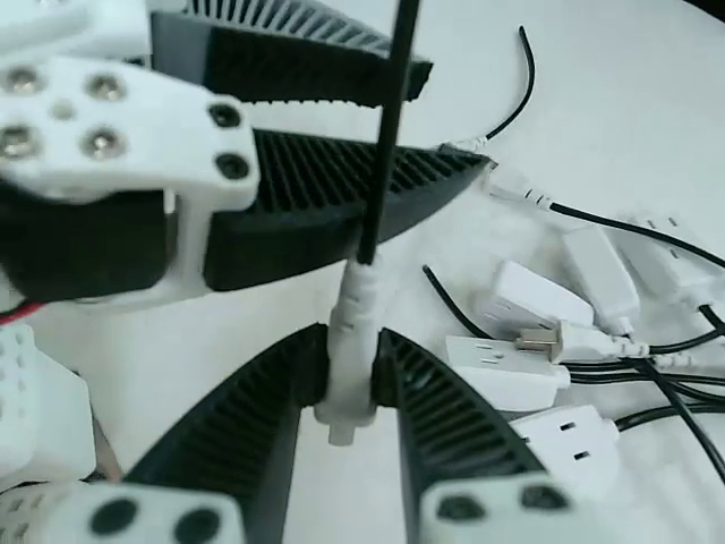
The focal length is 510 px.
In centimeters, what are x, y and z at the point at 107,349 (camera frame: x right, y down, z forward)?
(-12.9, 3.7, 24.8)

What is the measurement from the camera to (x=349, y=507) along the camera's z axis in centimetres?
21.4

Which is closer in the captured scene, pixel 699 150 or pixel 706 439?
pixel 706 439

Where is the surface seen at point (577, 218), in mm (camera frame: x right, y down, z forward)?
(113, -30, 285)

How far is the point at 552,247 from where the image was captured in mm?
285

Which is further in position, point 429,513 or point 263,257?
point 263,257

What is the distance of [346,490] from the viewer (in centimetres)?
21.7

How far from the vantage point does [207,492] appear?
80 mm

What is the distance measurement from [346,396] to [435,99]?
0.879 feet

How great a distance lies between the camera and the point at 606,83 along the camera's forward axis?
363 millimetres

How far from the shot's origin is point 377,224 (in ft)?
0.378

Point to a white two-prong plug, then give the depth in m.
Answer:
[359, 297], 0.118 m

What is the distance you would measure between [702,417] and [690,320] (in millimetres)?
50

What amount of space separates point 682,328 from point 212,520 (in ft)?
0.849

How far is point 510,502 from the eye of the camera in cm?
7.5

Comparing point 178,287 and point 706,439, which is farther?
point 706,439

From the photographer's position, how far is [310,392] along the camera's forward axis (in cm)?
12.3

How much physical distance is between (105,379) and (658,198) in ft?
1.042
